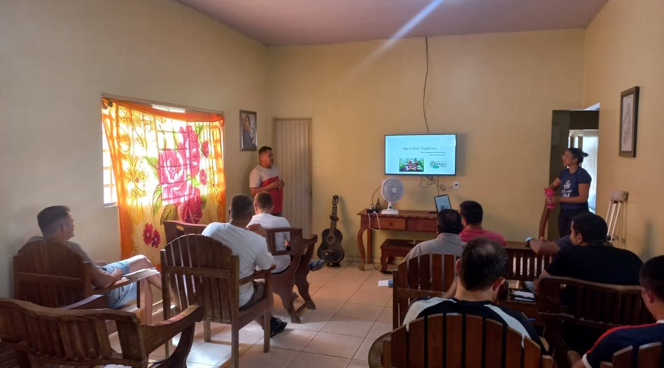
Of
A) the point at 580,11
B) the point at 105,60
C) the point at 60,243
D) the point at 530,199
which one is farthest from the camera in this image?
the point at 530,199

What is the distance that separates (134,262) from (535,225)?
177 inches

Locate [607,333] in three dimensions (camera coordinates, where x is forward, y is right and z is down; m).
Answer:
(1.52, 0.94, 0.51)

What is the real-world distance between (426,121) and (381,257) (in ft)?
6.05

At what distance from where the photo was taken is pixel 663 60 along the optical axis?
2840 millimetres

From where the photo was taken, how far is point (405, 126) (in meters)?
5.81

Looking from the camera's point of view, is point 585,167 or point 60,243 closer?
point 60,243

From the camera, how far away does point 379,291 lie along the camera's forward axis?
4.80 metres

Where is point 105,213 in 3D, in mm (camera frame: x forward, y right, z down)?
(3535, -1801, 235)

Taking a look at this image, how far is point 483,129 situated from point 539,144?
0.68 metres

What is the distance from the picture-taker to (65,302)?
8.74ft

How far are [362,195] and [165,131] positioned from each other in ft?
9.27

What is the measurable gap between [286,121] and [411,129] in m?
1.77

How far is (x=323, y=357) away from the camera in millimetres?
3236

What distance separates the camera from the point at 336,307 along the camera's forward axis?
428 cm

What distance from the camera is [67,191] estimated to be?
3201 mm

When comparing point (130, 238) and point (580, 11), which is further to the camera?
point (580, 11)

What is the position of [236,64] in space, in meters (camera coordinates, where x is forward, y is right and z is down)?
(5.46, -1.17, -1.46)

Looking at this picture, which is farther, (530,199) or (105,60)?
(530,199)

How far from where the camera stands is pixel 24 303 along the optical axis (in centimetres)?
174

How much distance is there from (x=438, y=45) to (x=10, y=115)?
181 inches

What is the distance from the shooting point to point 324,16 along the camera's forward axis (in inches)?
190

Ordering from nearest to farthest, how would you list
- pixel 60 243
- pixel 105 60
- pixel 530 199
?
pixel 60 243, pixel 105 60, pixel 530 199
